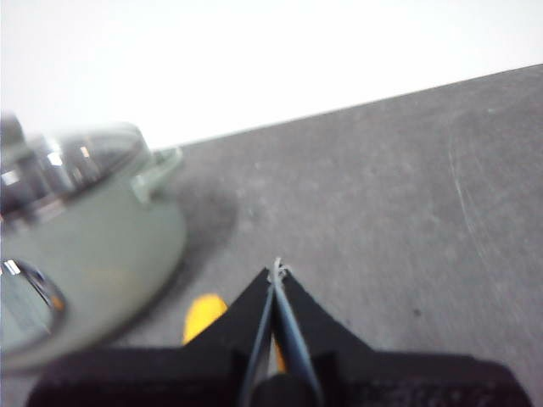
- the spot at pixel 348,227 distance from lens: 0.404 m
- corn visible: yep
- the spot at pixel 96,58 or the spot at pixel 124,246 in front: the spot at pixel 124,246
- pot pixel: 75,247
